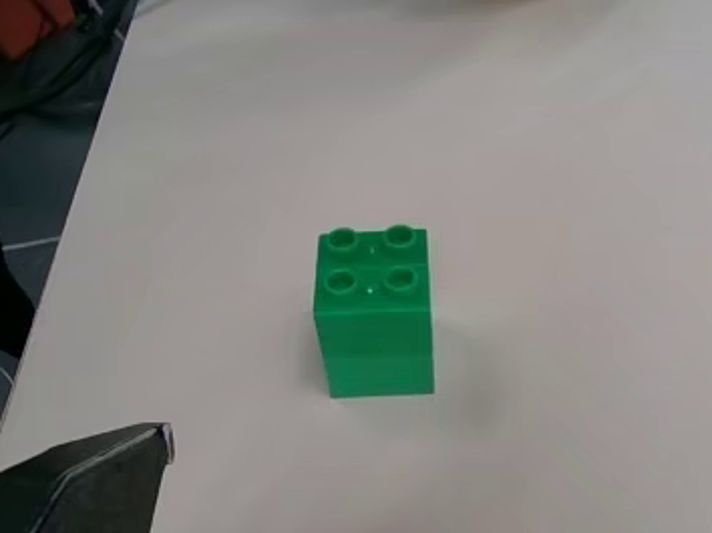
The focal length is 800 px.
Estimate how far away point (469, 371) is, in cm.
22.8
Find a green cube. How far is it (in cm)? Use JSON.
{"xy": [373, 304], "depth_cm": 19.1}
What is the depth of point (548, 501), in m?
0.201
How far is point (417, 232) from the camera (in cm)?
20.2
